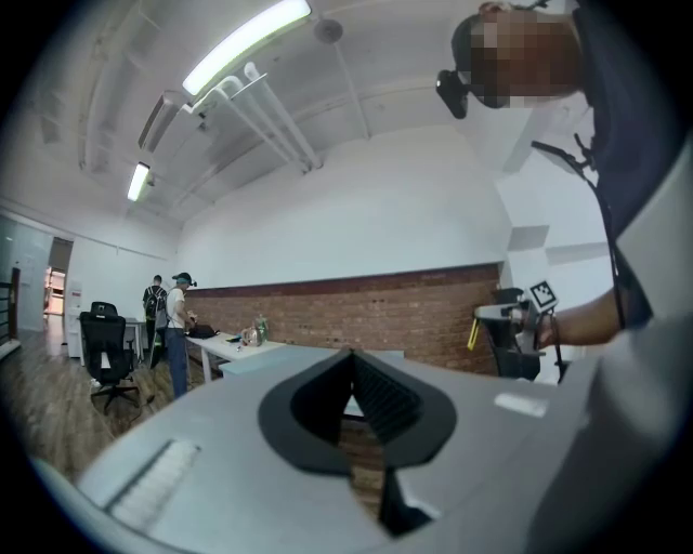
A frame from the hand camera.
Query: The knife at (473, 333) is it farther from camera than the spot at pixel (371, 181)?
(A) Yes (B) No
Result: (B) No
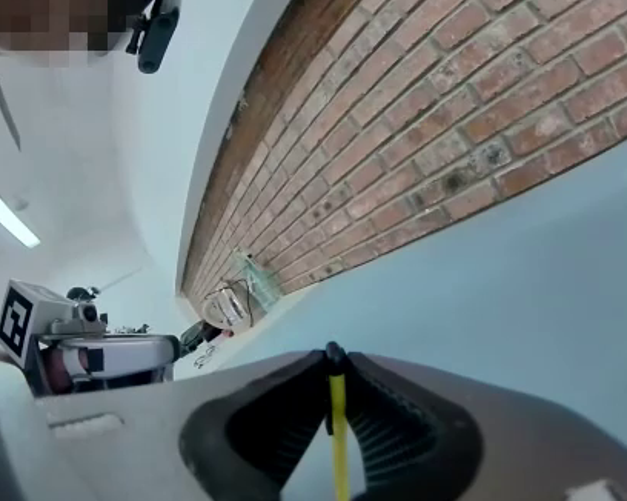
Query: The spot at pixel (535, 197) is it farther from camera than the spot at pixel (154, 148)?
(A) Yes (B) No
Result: (B) No
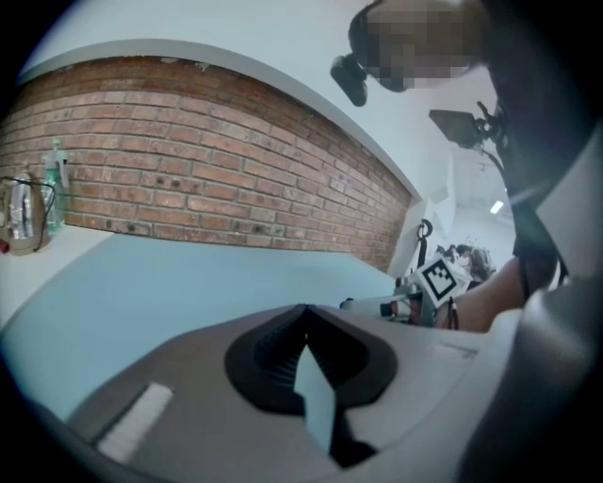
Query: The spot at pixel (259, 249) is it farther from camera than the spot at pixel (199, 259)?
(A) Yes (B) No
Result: (A) Yes
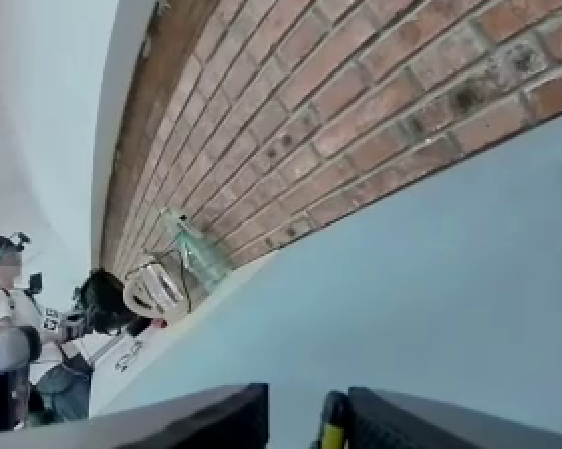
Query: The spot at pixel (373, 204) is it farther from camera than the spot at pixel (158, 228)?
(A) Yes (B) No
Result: (B) No
